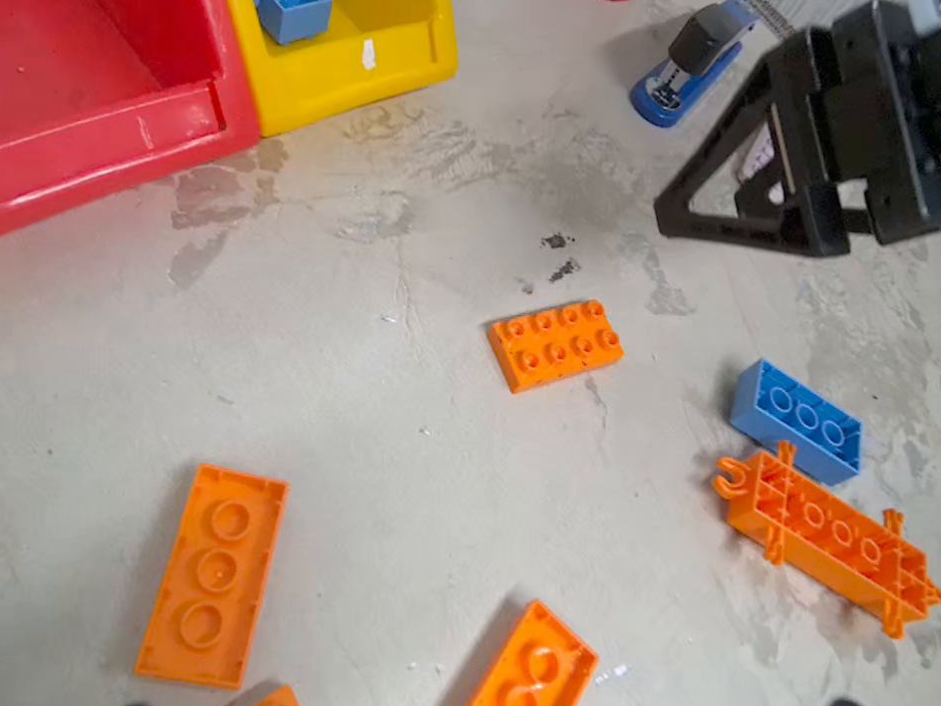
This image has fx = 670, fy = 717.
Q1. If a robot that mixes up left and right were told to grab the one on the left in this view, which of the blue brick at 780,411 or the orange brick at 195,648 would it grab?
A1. the blue brick

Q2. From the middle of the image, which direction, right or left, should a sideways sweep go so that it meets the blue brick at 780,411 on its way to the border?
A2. right

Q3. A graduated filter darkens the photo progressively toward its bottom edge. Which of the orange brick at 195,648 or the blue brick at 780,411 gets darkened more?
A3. the orange brick

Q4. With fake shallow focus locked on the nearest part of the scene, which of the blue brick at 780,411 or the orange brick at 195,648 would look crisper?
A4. the orange brick

